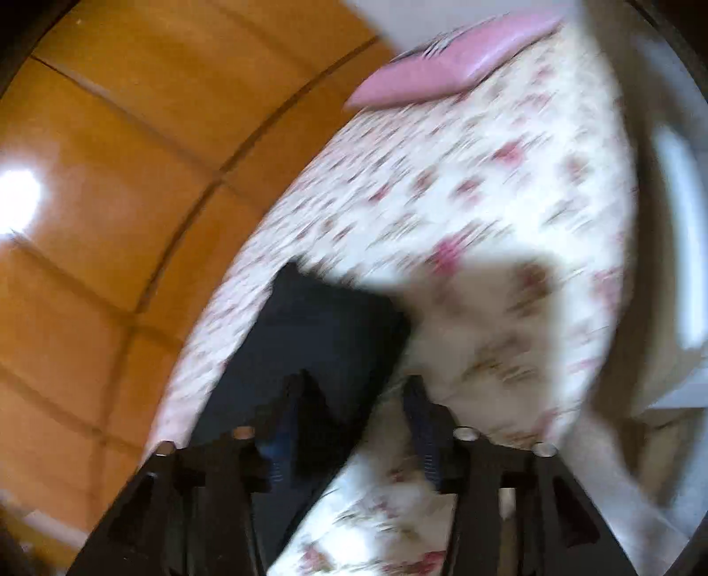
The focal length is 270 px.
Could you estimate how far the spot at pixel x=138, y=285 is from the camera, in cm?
It's 47.2 cm away.
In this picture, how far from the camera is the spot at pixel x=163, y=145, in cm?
The depth is 40.9 cm.
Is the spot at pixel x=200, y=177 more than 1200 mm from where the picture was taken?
Nope
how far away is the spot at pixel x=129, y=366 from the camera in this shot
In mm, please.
493 mm.
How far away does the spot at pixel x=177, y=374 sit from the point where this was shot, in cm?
I'd say 49.5 cm.
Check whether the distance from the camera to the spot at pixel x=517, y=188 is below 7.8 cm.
Nope
